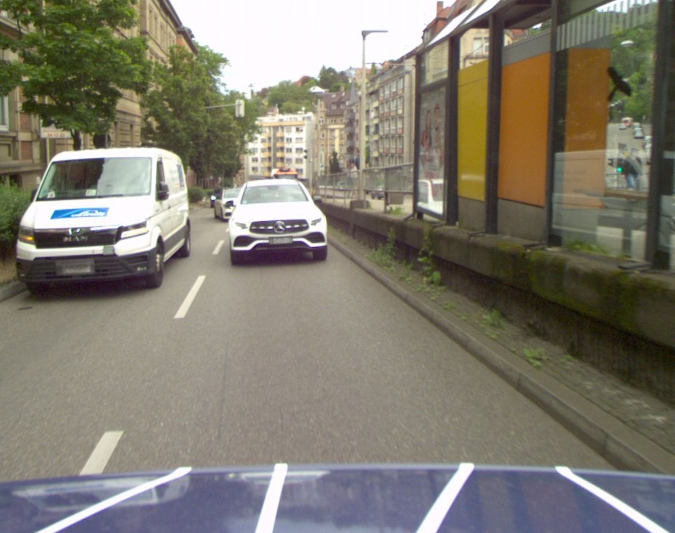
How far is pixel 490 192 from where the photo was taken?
19.2ft

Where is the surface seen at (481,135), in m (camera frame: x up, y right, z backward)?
(1.47, 1.57, -6.11)

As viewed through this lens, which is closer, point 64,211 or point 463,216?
point 463,216

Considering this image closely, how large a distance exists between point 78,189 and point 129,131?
2349 centimetres

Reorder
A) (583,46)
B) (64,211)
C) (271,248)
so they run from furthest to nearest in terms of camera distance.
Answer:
(271,248) → (64,211) → (583,46)

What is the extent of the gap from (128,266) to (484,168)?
4.90 m

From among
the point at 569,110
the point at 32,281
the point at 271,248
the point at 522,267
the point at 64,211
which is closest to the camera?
the point at 569,110

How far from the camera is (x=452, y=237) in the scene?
7.15 metres

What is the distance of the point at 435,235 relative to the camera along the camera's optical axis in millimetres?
7649

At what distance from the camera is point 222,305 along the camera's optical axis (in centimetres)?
761

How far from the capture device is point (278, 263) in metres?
11.3

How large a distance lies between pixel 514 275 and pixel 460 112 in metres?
2.53

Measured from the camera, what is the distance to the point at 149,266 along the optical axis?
304 inches

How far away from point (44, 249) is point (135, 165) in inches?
86.2

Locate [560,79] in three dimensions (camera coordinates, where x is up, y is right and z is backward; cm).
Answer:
(151, 177, -442)

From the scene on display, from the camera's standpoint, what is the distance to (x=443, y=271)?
6.74 m

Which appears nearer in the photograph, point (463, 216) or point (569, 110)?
point (569, 110)

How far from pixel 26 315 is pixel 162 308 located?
1865 millimetres

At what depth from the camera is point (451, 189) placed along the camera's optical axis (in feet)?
23.1

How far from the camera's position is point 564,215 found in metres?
4.79

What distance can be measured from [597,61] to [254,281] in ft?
20.9

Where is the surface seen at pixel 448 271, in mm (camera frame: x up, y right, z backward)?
(-21, 1255, -6536)
